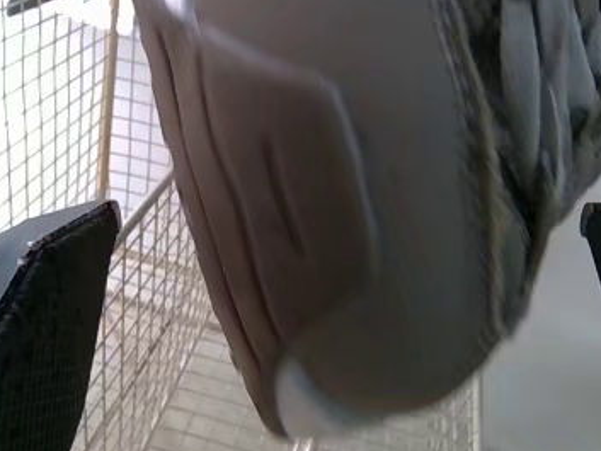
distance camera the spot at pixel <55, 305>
0.077 m
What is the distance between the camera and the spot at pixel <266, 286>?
0.091 m
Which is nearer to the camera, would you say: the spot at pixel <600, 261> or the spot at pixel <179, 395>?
the spot at pixel <600, 261>
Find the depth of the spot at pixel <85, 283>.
0.087 m
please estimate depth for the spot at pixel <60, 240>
0.080 m
